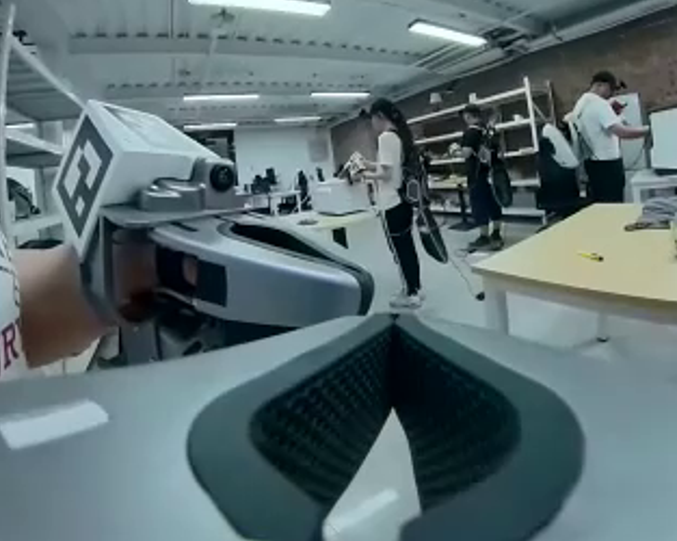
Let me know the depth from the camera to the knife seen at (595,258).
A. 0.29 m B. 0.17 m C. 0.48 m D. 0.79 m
D
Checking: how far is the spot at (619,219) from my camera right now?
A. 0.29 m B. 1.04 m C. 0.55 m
B
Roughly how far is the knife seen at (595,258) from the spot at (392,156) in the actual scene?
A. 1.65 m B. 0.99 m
A
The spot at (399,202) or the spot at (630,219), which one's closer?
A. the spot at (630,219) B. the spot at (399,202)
A
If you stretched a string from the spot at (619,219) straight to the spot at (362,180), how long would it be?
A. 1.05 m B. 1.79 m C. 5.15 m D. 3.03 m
B
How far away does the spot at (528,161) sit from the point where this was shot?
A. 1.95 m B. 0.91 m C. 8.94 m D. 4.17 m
D
